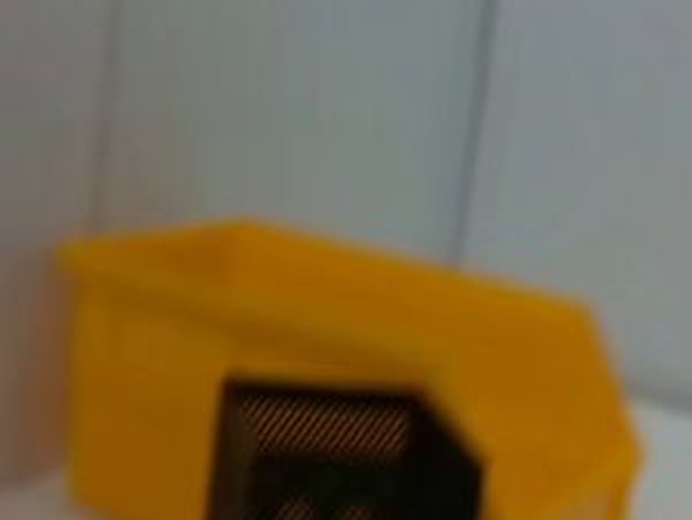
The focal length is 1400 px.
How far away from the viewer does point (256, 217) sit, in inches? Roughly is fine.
Estimated at 30 inches.
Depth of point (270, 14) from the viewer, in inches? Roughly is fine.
Somewhere near 29 inches.
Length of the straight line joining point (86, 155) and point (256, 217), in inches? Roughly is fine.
6 inches
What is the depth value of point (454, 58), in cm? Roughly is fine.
Roughly 94 centimeters.
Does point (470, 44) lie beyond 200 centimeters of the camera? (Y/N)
N
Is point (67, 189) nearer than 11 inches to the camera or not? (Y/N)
N
